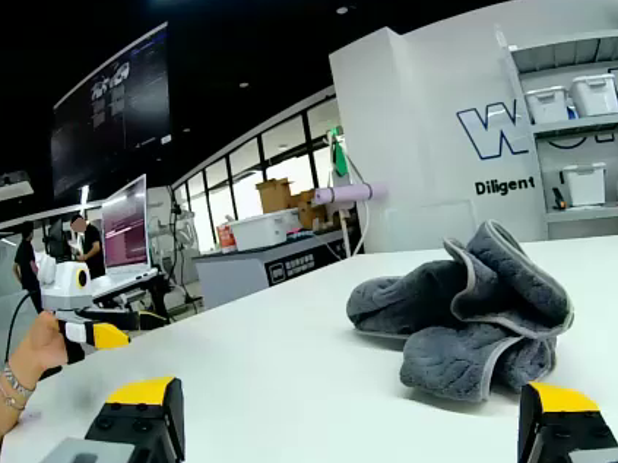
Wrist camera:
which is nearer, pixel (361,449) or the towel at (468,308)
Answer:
I'd say pixel (361,449).
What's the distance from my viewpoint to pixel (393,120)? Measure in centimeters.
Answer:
Depth: 277.8 cm.
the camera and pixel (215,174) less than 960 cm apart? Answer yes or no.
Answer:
yes
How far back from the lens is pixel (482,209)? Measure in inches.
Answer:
96.1 in, roughly.
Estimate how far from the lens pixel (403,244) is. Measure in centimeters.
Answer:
Approximately 153.7 cm.
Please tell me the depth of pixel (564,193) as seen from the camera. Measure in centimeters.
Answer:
166.2 cm from the camera.
